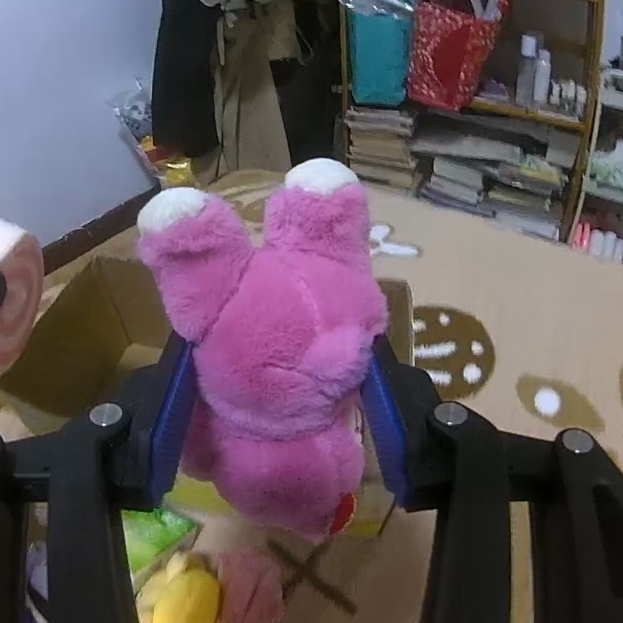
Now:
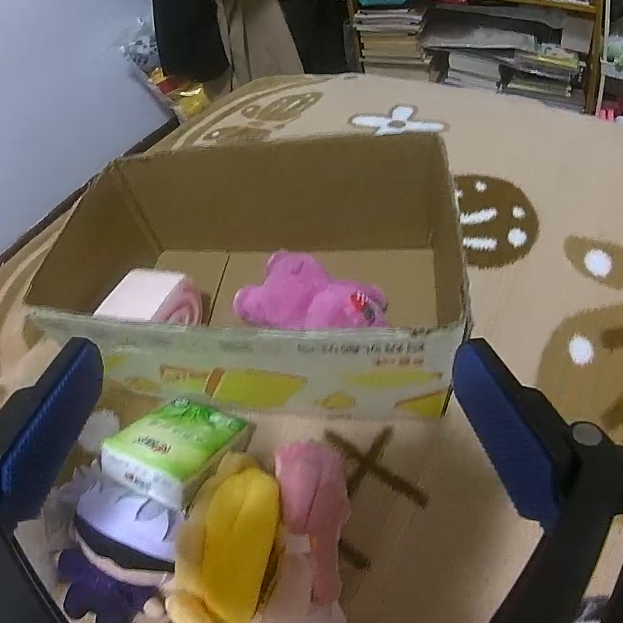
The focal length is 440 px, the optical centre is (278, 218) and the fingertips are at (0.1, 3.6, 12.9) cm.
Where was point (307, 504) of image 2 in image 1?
[244, 605]
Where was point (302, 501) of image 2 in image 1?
[239, 603]
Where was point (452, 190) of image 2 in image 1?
[412, 332]
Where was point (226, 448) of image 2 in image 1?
[175, 547]
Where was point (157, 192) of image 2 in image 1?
[132, 289]
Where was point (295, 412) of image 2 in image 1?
[241, 519]
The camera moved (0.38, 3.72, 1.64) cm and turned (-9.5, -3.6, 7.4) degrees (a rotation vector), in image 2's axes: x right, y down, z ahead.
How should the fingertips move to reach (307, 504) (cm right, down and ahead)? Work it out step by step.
Match in image 1: (244, 605)
Lens distortion: too large to triangulate
Depth by eye ≈ 18.1 cm
Right of the camera ≈ 1.4 cm
Down from the camera ≈ 13.9 cm
From the fingertips = (right, down, depth) - fingertips = (1.4, 13.9, 18.1) - (0.1, 3.6, 12.9) = (1.3, 10.3, 5.2) cm
Between the fingers? no
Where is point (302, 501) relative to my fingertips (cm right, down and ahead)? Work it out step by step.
Match in image 1: (239, 603)
Lens distortion: too large to triangulate
Depth by eye ≈ 18.2 cm
Right of the camera ≈ 1.1 cm
Down from the camera ≈ 13.8 cm
From the fingertips = (right, down, depth) - fingertips = (1.1, 13.8, 18.2) - (0.1, 3.6, 12.9) = (1.0, 10.2, 5.3) cm
Between the fingers? no
